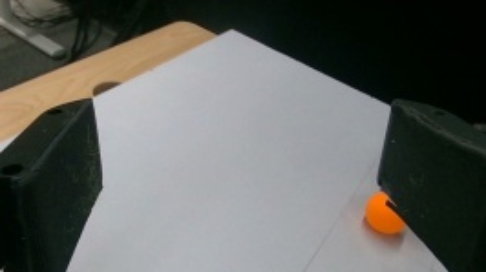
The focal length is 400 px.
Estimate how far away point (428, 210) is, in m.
0.09
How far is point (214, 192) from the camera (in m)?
0.39
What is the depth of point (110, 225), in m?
0.34
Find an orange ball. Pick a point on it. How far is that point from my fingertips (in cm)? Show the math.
Where the fingertips would meet: at (232, 141), depth ≈ 10.8 cm
Orange ball: at (384, 227), depth ≈ 36.7 cm
Forward = object depth − fingertip depth = 36.7 − 10.8 = 25.9 cm
Right of the fingertips ≈ 15.3 cm
Down from the fingertips ≈ 6.8 cm
Total distance = √(forward² + right² + down²) = √(25.9² + 15.3² + 6.8²) = 30.8 cm
